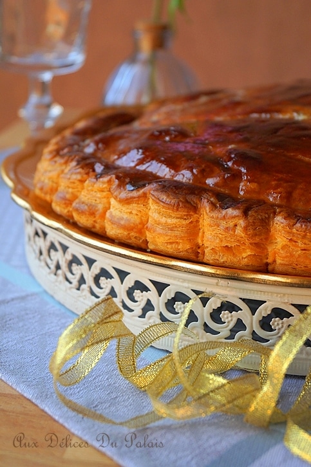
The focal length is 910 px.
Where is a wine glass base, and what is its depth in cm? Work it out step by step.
Position in the image: (40, 116)
Edge pixels: (18, 116), (62, 112)
Size in the image = sqrt((62 - 18)**2 + (116 - 112)**2) = 44 px
Real size ~ 4.9 cm
Distance from the camera = focal length * real size / size in the image = 910 * 4.9 / 44 = 101.3 cm
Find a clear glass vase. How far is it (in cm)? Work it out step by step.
Position in the image: (149, 70)
Edge pixels: (105, 105), (172, 35)
Size in the image = sqrt((172 - 105)**2 + (105 - 35)**2) = 97 px
Real size ~ 11.5 cm
Distance from the camera = focal length * real size / size in the image = 910 * 11.5 / 97 = 107.9 cm
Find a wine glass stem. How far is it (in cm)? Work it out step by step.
Position in the image: (40, 103)
Edge pixels: (37, 134), (41, 73)
Size in the image = sqrt((41 - 37)**2 + (134 - 73)**2) = 61 px
Real size ~ 6.8 cm
Distance from the camera = focal length * real size / size in the image = 910 * 6.8 / 61 = 101.4 cm
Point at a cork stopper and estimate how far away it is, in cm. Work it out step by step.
Position in the image: (151, 36)
Edge pixels: (134, 37), (170, 34)
Size in the image = sqrt((170 - 134)**2 + (37 - 34)**2) = 36 px
Real size ~ 4.2 cm
Distance from the camera = focal length * real size / size in the image = 910 * 4.2 / 36 = 106.2 cm
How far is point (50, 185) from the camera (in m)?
0.727
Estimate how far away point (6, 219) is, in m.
0.866
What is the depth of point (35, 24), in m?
0.986
